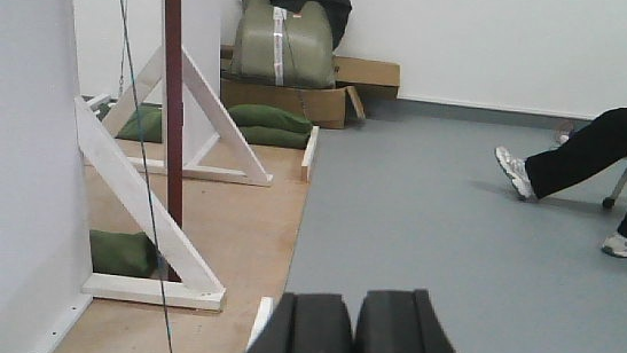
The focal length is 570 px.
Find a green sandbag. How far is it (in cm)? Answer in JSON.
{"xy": [126, 255], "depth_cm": 167.8}
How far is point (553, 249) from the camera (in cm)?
225.6
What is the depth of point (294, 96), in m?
3.335
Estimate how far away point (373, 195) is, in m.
2.540
